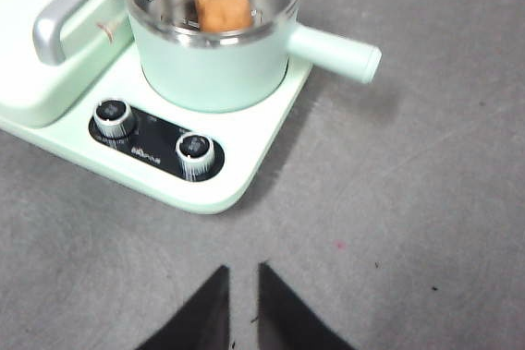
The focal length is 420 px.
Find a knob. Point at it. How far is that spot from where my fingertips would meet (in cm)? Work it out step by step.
Where the fingertips would meet: pixel (245, 278), depth ≈ 12.3 cm
Knob: pixel (115, 119), depth ≈ 36.8 cm
Ahead = object depth - fingertip depth = 36.8 - 12.3 = 24.5 cm
Right of the fingertips ≈ -11.3 cm
Down from the fingertips ≈ -8.2 cm
Total distance = sqrt(ahead^2 + right^2 + down^2) = sqrt(24.5^2 + (-11.3)^2 + (-8.2)^2) = 28.2 cm
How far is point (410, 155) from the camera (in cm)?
45.0
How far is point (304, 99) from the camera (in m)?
0.488
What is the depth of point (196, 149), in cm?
35.9
